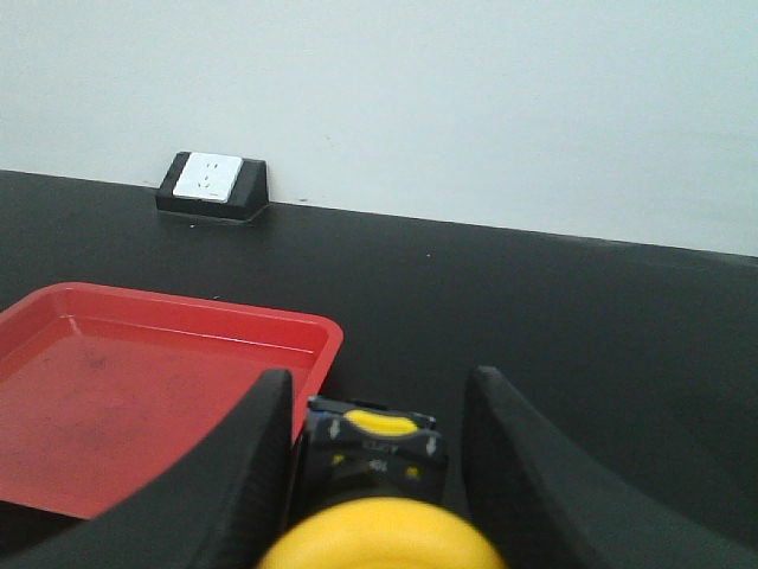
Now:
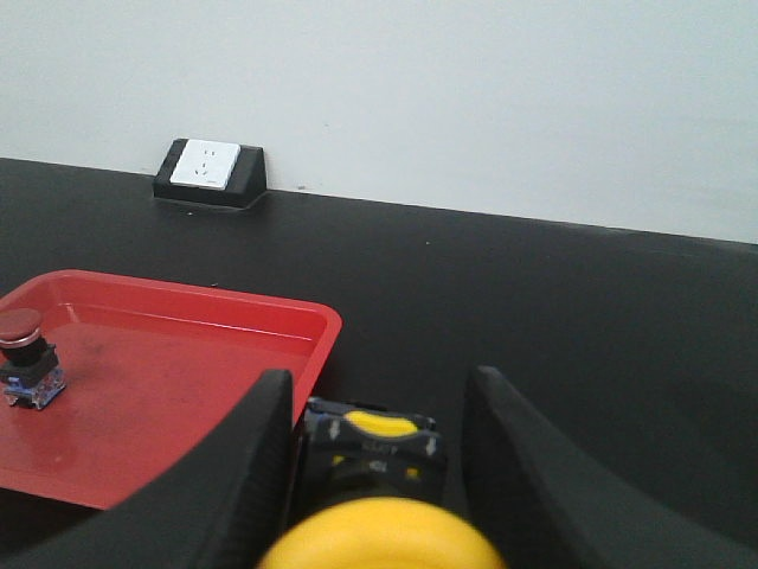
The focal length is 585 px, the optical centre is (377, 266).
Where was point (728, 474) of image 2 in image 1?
[734, 488]
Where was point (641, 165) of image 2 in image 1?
[642, 178]
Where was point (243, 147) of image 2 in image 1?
[245, 160]
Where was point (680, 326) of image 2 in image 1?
[683, 339]
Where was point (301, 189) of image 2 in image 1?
[303, 201]
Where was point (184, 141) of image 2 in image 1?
[186, 154]
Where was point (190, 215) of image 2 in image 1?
[192, 227]
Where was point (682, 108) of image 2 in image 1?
[683, 122]
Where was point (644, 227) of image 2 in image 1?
[646, 239]
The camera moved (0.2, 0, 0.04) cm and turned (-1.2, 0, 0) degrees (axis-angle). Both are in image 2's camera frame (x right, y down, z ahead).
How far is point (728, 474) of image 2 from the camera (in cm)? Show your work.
Match in image 1: (734, 488)
Lens distortion: small
Corrected for the turn = (734, 488) rotated by (1.2, 0, 0) degrees = (731, 474)
Shift in x = 731 - 728 = 3 px, too small to triangulate
Depth by eye ≈ 45.7 cm
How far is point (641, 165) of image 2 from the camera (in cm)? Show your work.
Match in image 1: (642, 178)
Lens distortion: small
Corrected for the turn = (642, 178) rotated by (1.2, 0, 0) degrees = (643, 165)
Shift in x = 643 - 641 = 2 px, too small to triangulate
Depth by eye ≈ 81.9 cm
